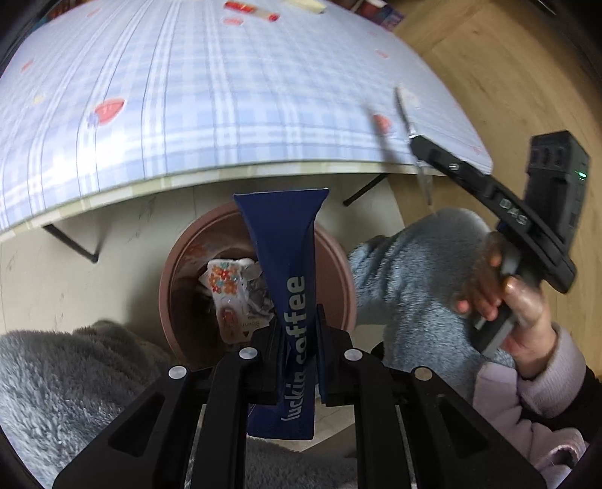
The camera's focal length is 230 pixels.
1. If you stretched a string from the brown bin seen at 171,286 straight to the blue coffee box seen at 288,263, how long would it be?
About 0.216 metres, straight-line.
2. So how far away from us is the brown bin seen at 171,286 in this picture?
0.233 metres, roughly.
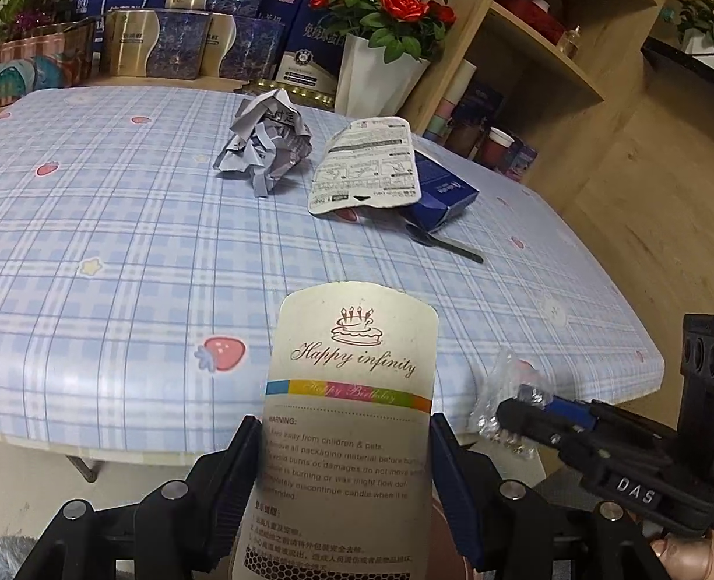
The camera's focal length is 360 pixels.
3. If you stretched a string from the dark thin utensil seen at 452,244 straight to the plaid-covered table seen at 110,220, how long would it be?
About 0.344 metres, straight-line.
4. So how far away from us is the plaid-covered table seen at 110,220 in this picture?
0.232 metres, roughly.
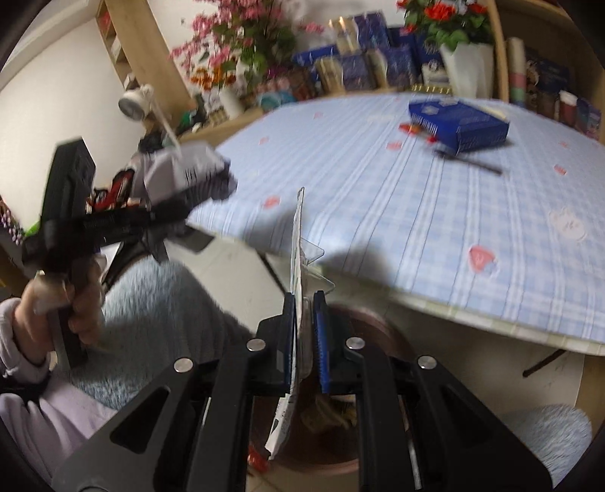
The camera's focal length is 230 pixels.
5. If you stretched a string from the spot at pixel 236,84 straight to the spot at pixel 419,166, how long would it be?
About 1.284 metres, straight-line.
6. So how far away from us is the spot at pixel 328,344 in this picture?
0.078 metres, roughly.
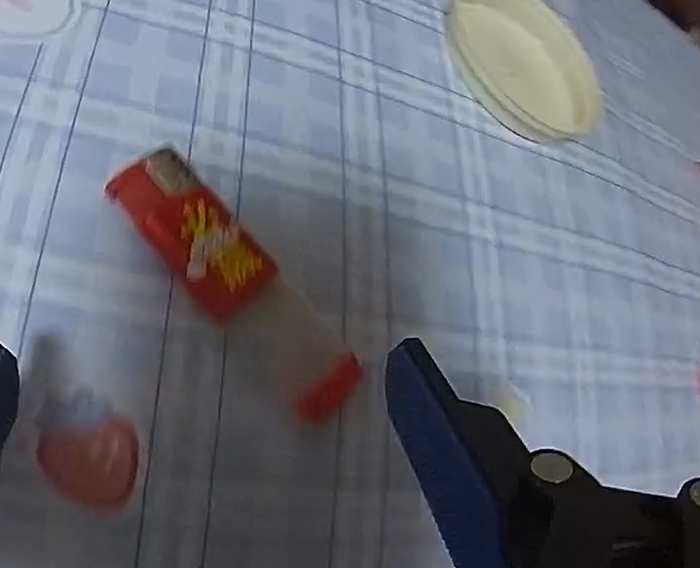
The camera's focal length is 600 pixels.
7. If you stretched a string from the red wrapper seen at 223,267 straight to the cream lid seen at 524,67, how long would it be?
About 0.196 metres, straight-line.
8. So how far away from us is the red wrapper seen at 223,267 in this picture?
0.148 metres, roughly.
